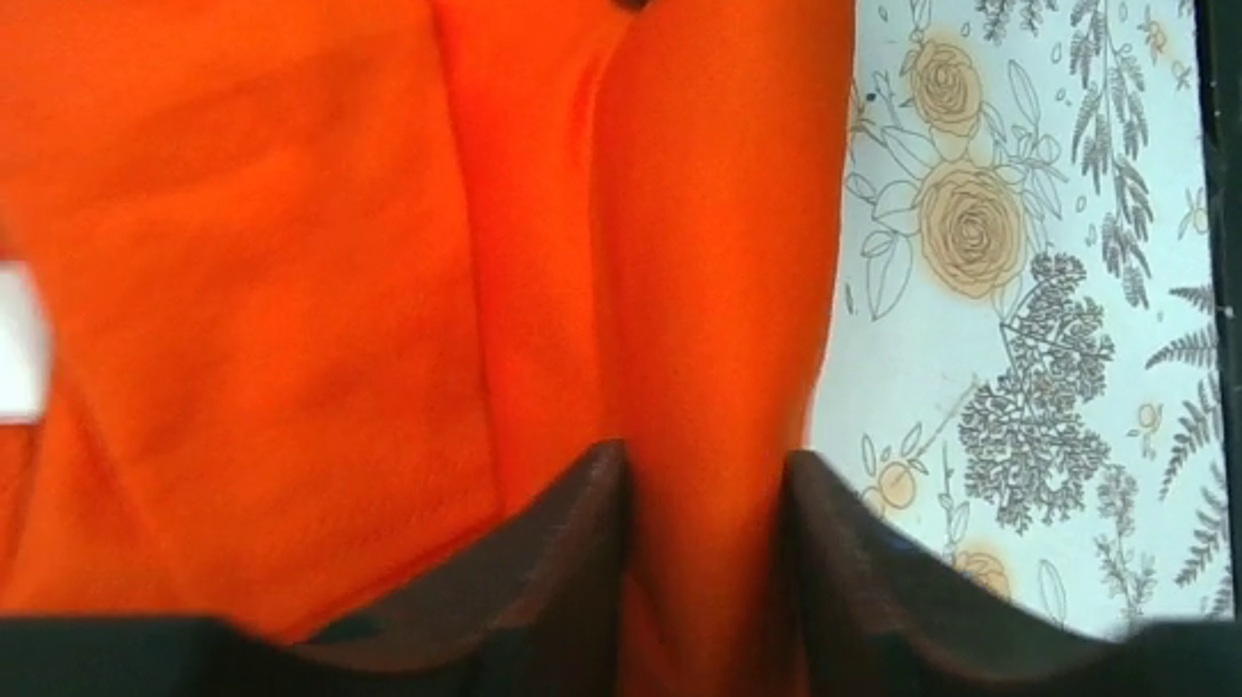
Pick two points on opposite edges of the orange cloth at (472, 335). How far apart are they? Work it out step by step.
Actual size ≈ 12.2 cm
Edge pixels: (56, 335), (824, 335)
Size in pixels = 824 - 56 = 768 px
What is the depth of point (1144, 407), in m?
0.288
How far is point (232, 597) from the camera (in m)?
0.148
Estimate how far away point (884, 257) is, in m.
0.245
